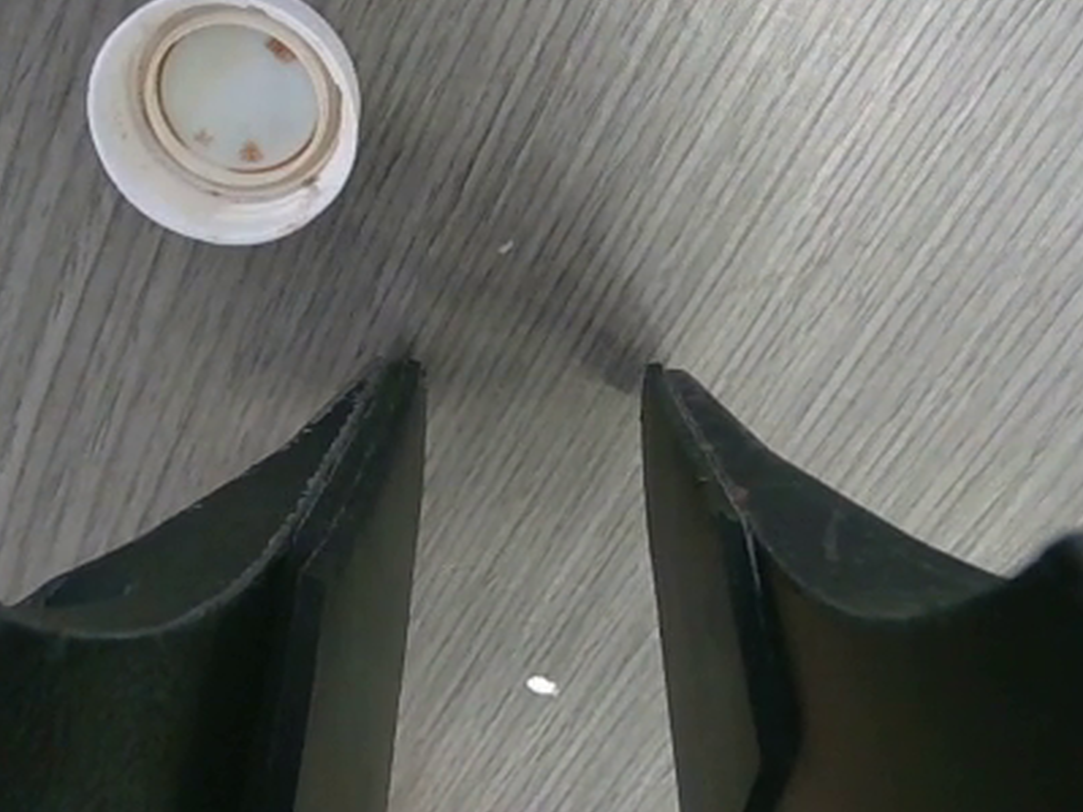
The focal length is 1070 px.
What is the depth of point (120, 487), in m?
0.156
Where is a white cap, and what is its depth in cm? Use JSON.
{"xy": [221, 96], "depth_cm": 13.1}
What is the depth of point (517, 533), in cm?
16.6
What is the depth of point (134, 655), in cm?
5.2
